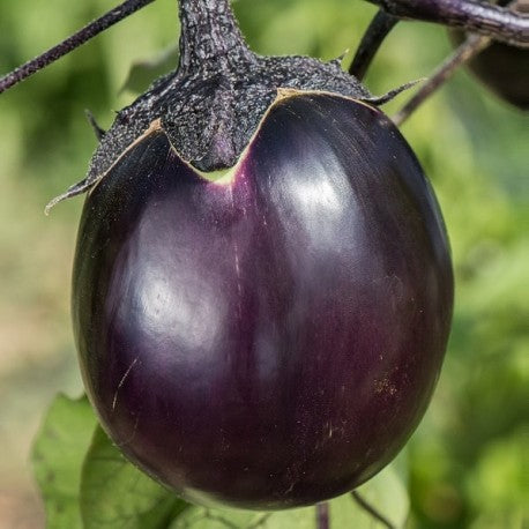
The real width of the purple eggplant located at (263, 306) is roughly 0.113 meters.
The camera sees the purple eggplant located at (263, 306) at a depth of 0.469 meters.
